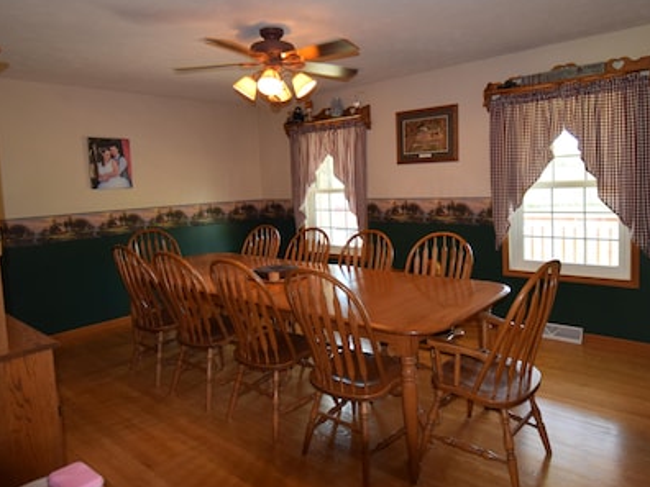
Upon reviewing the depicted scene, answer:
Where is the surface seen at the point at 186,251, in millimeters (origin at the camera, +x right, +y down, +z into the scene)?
(-1505, 76, 4873)

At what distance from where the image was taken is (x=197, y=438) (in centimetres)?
239

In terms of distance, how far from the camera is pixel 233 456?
2.21 meters

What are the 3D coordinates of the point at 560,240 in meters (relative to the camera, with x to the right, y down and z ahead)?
(1.88, -0.03, 3.45)

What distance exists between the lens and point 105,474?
212 centimetres

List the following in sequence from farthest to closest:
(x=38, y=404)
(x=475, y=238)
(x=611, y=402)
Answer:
1. (x=475, y=238)
2. (x=611, y=402)
3. (x=38, y=404)

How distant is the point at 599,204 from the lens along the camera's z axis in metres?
3.24

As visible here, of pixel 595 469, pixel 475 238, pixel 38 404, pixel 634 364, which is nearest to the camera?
pixel 38 404

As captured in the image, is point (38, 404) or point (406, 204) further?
point (406, 204)

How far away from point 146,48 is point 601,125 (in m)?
3.23

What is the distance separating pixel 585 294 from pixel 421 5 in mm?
2444

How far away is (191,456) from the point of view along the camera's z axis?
87.8 inches

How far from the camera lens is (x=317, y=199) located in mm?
5098

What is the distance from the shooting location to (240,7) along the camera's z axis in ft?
7.61

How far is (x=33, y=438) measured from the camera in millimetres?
1637

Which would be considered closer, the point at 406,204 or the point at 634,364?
the point at 634,364

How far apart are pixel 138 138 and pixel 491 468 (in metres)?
4.15

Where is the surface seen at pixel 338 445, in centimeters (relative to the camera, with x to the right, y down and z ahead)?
(7, 100, 225)

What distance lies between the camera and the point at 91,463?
87.4 inches

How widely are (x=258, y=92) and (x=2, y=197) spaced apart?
263cm

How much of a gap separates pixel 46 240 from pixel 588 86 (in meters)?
4.57

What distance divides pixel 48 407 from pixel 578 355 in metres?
3.20

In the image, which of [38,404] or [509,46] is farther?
[509,46]
